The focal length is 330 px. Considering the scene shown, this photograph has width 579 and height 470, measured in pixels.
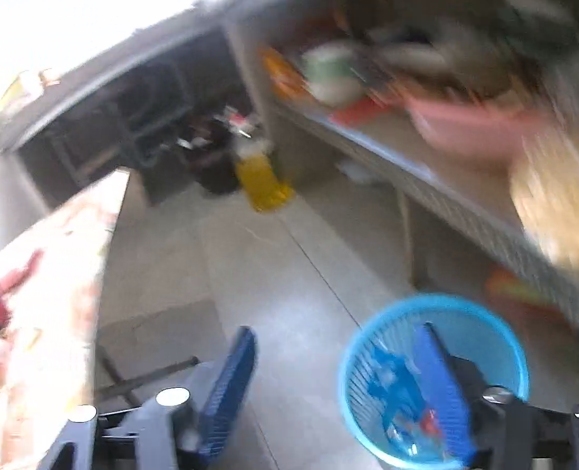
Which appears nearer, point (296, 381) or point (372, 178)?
point (296, 381)

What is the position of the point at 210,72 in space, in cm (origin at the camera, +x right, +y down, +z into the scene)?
(-38.8, -74.9, 134.4)

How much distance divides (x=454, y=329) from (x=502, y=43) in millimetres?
556

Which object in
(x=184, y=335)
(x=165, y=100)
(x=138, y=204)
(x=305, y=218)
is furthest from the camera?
(x=138, y=204)

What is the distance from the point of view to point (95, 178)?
154.7cm

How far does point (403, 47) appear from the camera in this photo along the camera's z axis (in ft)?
2.080

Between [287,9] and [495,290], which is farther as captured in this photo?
[287,9]

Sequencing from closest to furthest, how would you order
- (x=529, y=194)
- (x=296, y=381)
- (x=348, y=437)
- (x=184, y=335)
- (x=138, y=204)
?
1. (x=529, y=194)
2. (x=348, y=437)
3. (x=296, y=381)
4. (x=184, y=335)
5. (x=138, y=204)

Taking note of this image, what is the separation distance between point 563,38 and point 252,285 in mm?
957

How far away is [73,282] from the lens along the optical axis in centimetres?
30.7

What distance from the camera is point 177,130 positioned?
4.755 ft

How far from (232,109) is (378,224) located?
0.805m

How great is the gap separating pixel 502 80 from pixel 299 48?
2.175 ft

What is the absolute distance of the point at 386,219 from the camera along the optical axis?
0.927 meters

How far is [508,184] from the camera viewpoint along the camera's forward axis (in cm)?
35.1

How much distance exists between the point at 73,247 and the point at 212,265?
0.648 m

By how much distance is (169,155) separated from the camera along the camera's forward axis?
4.932 feet

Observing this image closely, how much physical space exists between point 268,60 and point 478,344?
36.92 inches

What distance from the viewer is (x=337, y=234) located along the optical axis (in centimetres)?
94.6

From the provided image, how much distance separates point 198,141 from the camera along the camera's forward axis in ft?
4.039

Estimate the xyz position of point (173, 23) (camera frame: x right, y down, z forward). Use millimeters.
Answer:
(-453, -764, 943)

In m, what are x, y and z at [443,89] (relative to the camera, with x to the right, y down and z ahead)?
(0.211, -0.213, 0.391)

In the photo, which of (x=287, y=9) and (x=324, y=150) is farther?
(x=324, y=150)
